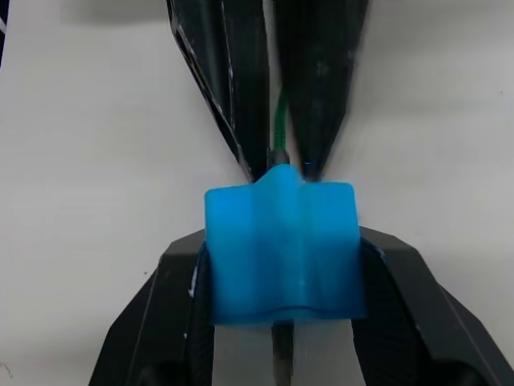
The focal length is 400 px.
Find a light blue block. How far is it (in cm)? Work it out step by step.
Pixel: (282, 232)
Edges: (277, 166), (289, 318)
Span in the image = sqrt((289 - 277)^2 + (318 - 166)^2) = 152 px
Physical span ≈ 2.9 cm
Distance from the camera = focal length * physical span / span in the image = 400 * 2.9 / 152 = 7.6 cm
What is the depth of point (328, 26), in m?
0.089
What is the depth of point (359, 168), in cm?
10.3
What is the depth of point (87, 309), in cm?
9.8
